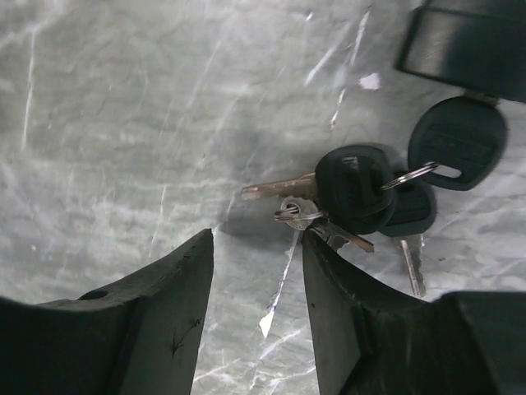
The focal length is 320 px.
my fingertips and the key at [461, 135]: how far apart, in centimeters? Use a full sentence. The Euclidean distance from the gripper fingertips to the key at [461, 135] is 9.0 cm.
